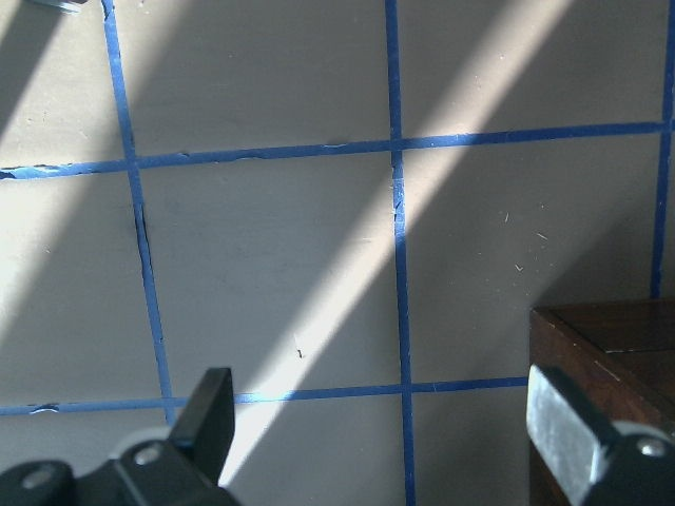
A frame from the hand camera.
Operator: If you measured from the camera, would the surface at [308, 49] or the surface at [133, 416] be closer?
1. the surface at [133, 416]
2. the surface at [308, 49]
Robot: 2
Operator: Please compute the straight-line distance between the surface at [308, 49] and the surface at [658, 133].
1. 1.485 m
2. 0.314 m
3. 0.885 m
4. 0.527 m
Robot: 2
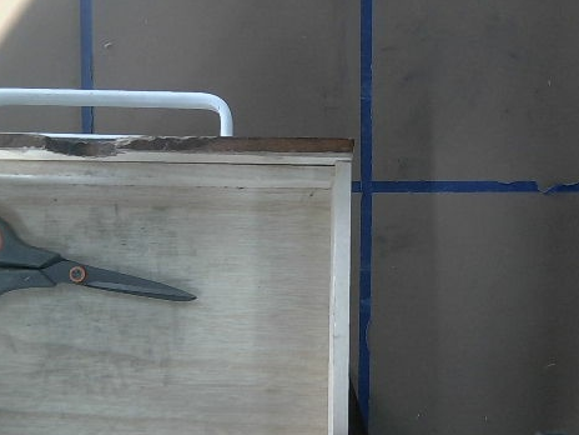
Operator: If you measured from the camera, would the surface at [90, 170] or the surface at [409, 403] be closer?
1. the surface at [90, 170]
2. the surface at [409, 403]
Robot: 1
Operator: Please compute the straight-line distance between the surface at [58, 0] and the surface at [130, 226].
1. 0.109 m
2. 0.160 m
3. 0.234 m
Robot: 3
